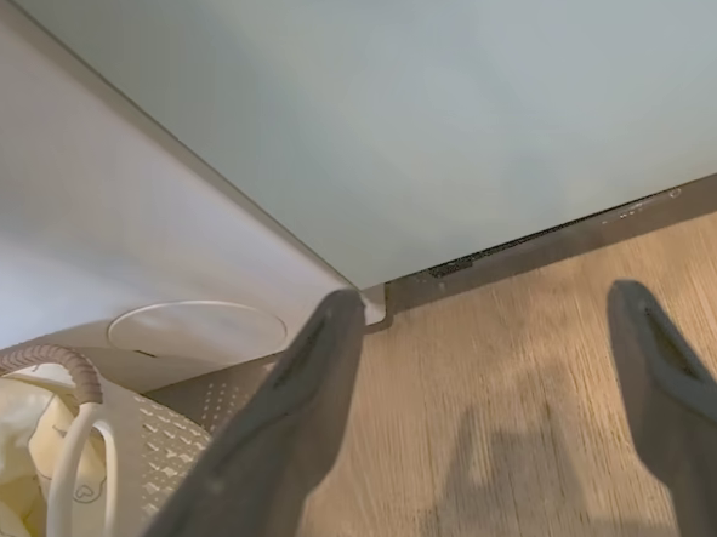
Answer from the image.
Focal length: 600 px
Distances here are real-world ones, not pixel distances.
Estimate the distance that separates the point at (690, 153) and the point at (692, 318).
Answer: 12.0 centimeters
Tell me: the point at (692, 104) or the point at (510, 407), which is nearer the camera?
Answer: the point at (692, 104)
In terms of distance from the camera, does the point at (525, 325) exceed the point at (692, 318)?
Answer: yep
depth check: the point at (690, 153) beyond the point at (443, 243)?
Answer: nope
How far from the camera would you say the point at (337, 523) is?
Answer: 42.1 centimeters
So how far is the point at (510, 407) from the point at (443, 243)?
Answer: 12.7 centimeters
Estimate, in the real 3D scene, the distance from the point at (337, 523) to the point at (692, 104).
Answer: 34.5 centimeters
